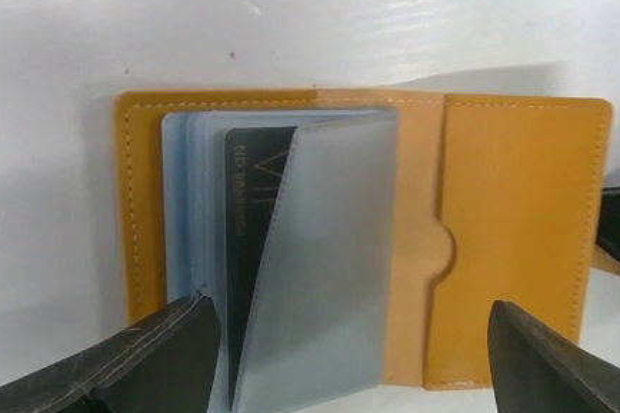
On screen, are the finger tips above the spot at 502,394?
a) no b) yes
b) yes
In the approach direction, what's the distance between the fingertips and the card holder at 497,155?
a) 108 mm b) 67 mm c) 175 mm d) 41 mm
b) 67 mm
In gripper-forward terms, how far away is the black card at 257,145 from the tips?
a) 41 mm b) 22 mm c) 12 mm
a) 41 mm
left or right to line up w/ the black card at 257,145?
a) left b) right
a) left
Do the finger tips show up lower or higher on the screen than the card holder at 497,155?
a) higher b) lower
b) lower
